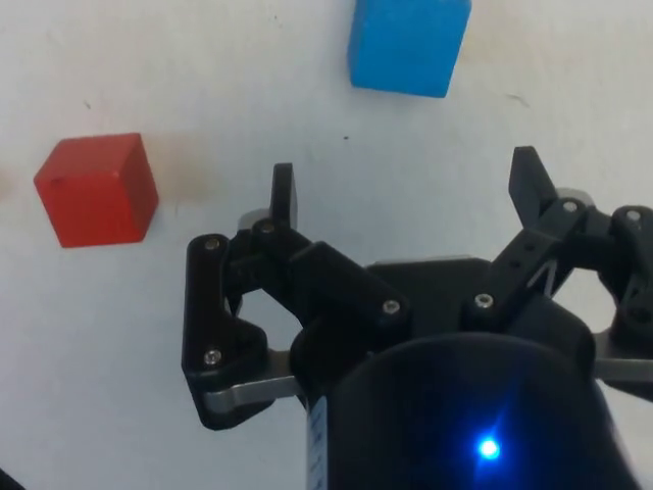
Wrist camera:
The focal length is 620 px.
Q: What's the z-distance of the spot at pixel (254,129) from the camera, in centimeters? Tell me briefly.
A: From the viewpoint of this photo, the spot at pixel (254,129) is 38.4cm away.
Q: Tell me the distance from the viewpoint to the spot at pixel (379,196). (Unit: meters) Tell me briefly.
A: The estimated depth of the spot at pixel (379,196) from the camera is 0.416m.
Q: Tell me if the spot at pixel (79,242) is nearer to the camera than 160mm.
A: no
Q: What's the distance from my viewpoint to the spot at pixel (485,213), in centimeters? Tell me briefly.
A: Relative to the camera, the spot at pixel (485,213) sits at a depth of 42.6cm.
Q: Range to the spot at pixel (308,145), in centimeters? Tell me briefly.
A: From the viewpoint of this photo, the spot at pixel (308,145) is 39.2cm away.
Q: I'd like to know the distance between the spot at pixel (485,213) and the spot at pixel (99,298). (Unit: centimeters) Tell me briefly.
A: The Euclidean distance from the spot at pixel (485,213) to the spot at pixel (99,298) measures 28.9cm.
